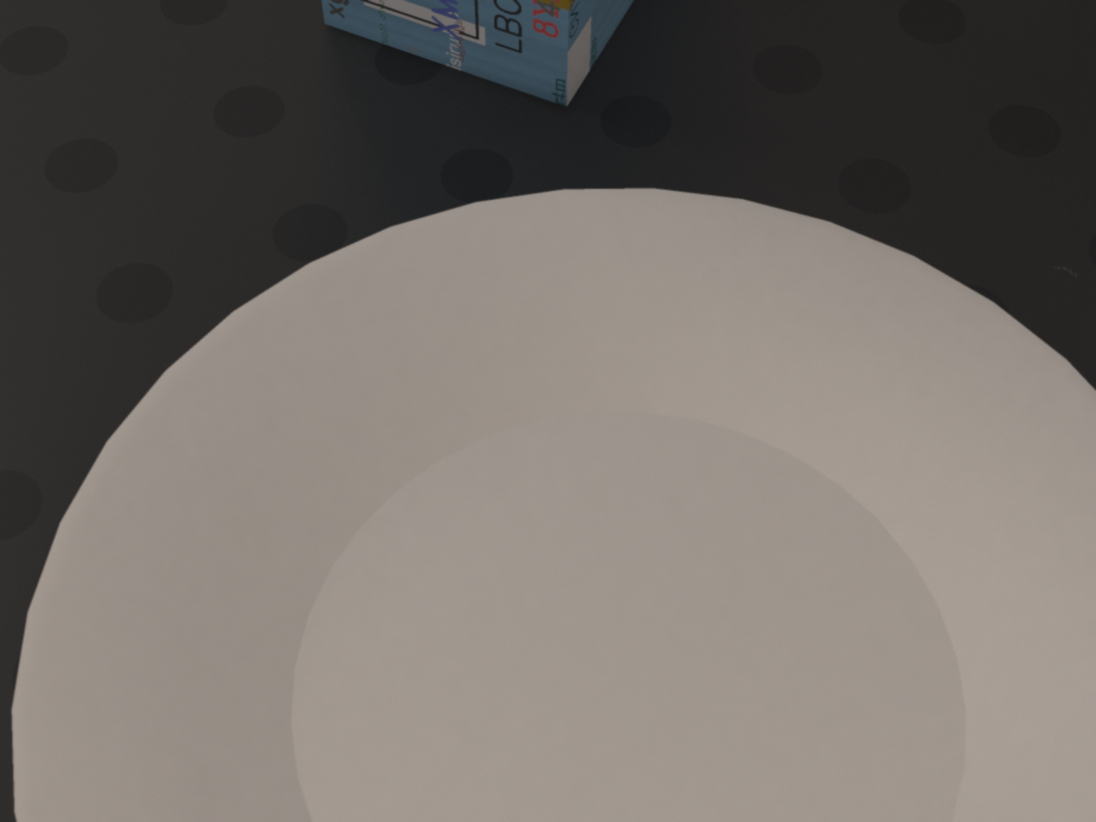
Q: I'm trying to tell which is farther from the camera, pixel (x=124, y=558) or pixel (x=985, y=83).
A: pixel (x=985, y=83)
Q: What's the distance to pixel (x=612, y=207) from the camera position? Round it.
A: The camera is 0.38 m from pixel (x=612, y=207).
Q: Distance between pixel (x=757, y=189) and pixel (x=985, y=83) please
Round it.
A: It's about 0.07 m.
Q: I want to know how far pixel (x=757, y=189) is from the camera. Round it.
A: 0.40 m or so.
